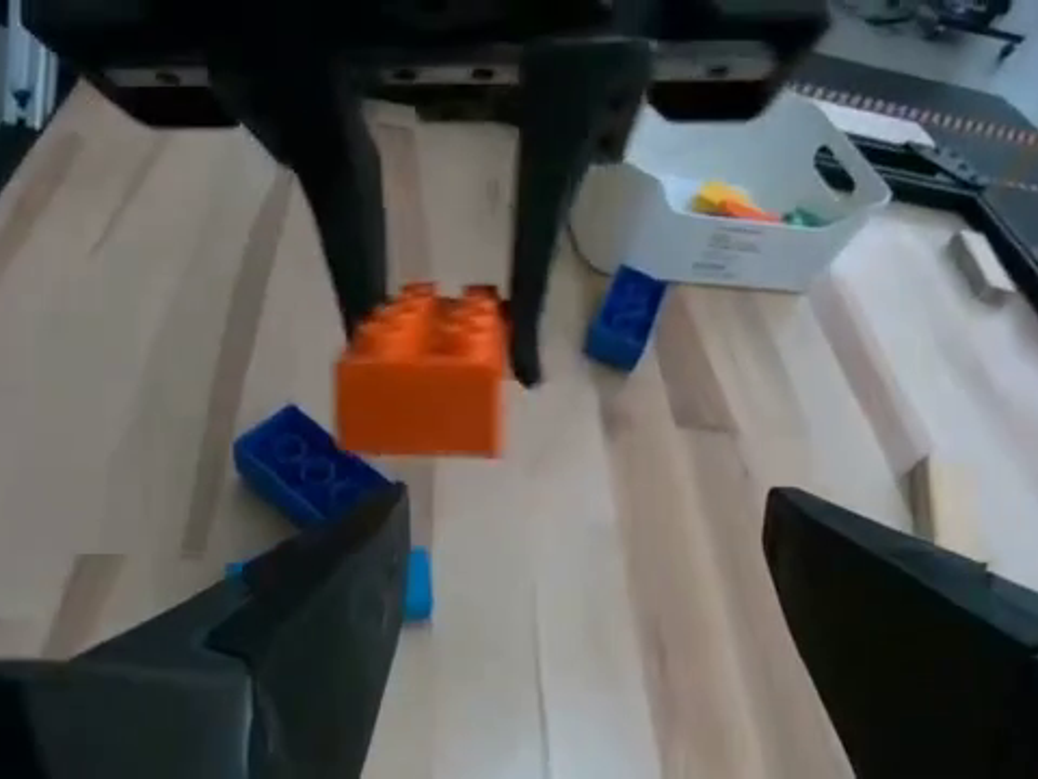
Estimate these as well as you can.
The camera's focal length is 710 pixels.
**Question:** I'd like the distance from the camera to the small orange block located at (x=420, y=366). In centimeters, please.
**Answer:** 13 centimeters

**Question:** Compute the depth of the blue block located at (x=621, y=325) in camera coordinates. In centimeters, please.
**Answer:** 39 centimeters

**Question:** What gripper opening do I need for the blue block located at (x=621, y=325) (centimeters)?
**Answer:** 3 centimeters

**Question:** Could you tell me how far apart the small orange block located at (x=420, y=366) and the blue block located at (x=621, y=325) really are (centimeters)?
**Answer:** 27 centimeters

